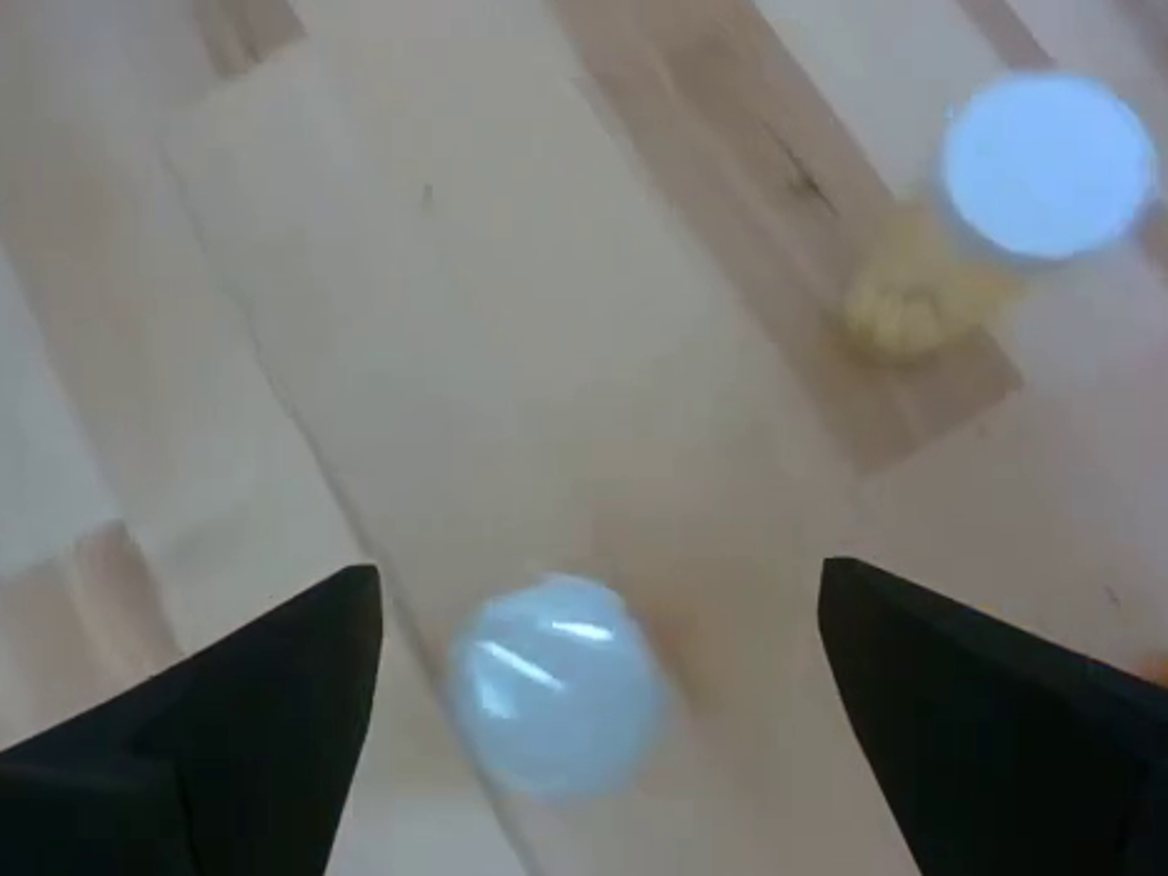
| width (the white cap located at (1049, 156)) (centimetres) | 2.5 |
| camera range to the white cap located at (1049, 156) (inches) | 4.0 |
